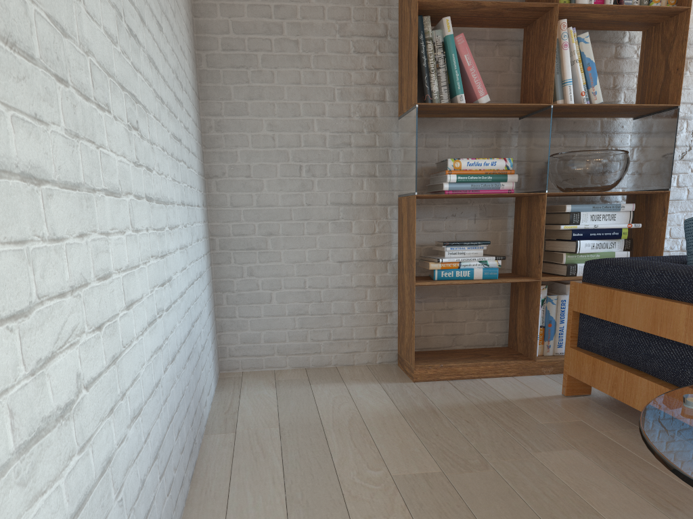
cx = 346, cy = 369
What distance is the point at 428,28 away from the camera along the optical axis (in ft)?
8.88

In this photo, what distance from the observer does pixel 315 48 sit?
9.71 ft

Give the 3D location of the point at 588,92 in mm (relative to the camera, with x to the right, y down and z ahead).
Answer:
(1182, -1352, 2881)

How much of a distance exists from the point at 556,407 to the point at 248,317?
1665 millimetres

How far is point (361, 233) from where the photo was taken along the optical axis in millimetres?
3219

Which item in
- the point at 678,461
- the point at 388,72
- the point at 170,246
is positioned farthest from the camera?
the point at 388,72

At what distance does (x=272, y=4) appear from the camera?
289cm

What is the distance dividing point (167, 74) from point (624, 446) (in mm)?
2033

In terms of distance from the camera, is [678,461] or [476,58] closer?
[678,461]

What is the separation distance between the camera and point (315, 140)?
121 inches

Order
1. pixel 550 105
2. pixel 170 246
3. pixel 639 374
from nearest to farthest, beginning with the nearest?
pixel 170 246 < pixel 639 374 < pixel 550 105

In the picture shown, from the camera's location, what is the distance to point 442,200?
3236 mm

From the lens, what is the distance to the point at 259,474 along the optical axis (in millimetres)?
1987

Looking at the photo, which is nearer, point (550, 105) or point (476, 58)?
point (550, 105)

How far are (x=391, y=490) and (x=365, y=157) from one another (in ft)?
6.48

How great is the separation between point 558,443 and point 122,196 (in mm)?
1718

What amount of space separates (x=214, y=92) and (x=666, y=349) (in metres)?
2.38

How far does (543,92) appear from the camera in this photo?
2849 mm

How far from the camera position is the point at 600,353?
98.1 inches

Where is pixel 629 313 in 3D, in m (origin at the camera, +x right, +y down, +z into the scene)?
(1.07, -0.21, 2.23)

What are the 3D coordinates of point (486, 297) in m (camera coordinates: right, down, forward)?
(0.81, -0.41, 3.41)

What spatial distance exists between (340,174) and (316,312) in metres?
0.75

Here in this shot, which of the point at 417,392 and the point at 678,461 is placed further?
the point at 417,392
